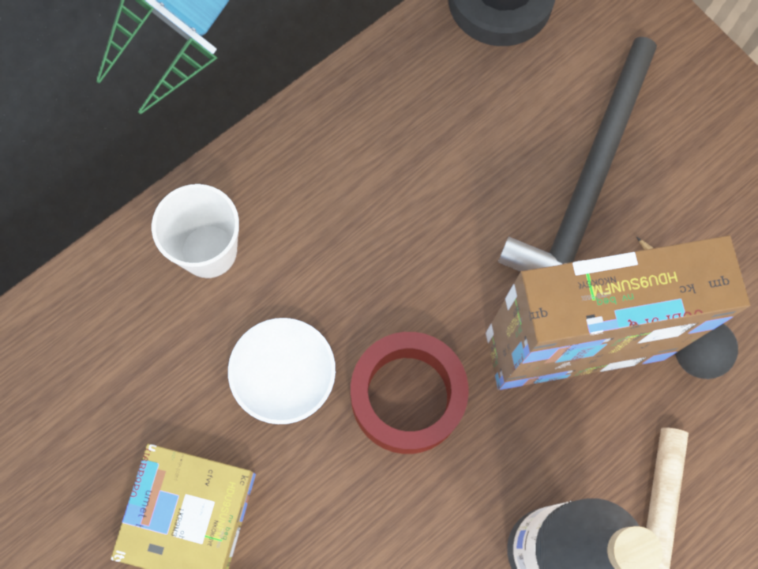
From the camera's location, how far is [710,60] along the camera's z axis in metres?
1.022

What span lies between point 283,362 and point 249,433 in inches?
2.90

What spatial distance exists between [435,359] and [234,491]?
0.707ft

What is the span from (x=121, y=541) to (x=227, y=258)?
26.7cm

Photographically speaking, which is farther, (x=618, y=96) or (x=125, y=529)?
(x=618, y=96)

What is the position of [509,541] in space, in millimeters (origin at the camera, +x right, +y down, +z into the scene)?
(118, 233, 879)

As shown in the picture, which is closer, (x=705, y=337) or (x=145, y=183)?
(x=705, y=337)

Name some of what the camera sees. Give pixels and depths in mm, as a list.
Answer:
- hammer [591,170]: 961 mm
- ball [710,354]: 884 mm

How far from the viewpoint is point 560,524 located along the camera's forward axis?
2.305 feet

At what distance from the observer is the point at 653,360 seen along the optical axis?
92.7 cm

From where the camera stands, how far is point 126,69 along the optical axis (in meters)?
1.115

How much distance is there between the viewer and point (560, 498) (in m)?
0.901

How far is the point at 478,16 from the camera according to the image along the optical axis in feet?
3.254

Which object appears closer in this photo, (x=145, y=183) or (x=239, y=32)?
(x=239, y=32)

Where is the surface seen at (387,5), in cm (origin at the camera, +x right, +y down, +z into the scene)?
(1.2, -41.8, 145.5)

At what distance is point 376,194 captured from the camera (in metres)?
0.977

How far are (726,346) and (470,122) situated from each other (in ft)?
1.102

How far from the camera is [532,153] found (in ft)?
3.252
